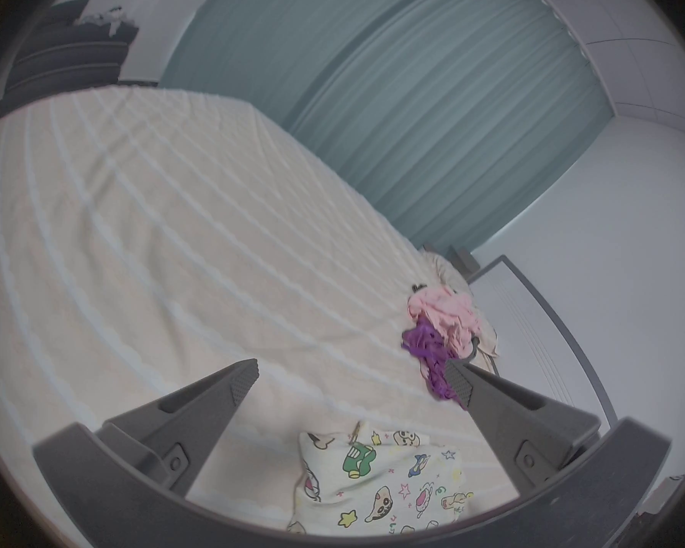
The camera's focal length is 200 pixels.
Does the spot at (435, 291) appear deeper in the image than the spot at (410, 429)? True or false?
true
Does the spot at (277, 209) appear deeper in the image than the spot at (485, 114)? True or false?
false
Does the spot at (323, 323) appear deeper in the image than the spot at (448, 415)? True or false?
false
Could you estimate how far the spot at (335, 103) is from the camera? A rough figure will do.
108 cm
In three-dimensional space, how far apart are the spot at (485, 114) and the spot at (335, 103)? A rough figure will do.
105 cm
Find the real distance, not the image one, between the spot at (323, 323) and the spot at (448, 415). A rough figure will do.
40 cm
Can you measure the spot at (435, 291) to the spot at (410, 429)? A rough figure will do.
48 cm
